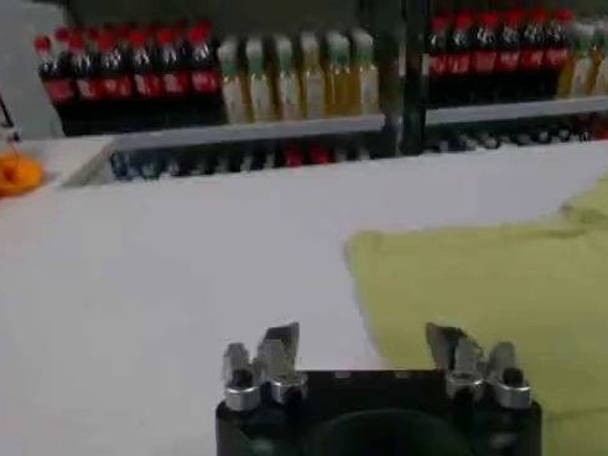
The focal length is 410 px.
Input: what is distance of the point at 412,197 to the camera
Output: It's about 53.7cm away.
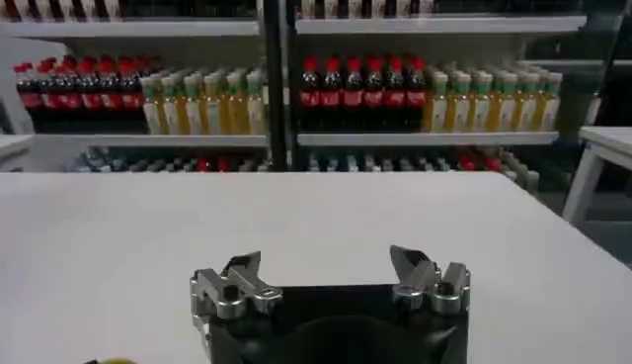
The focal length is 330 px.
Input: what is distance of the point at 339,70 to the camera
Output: It's about 109.4cm away.
